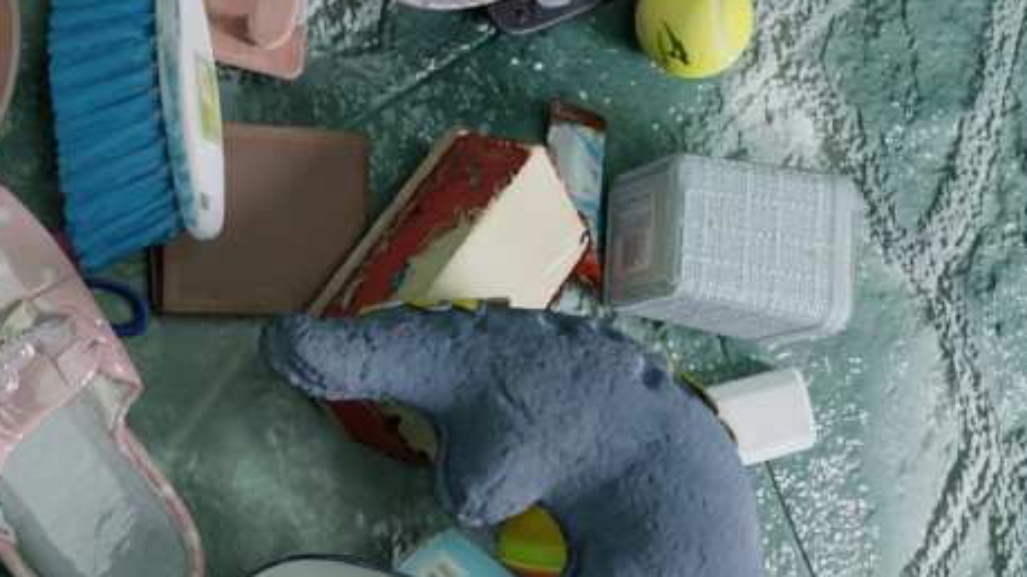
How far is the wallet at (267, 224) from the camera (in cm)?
105.7
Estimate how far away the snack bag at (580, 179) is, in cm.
113.8
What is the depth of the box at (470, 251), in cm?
105.2
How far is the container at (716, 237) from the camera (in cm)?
113.6
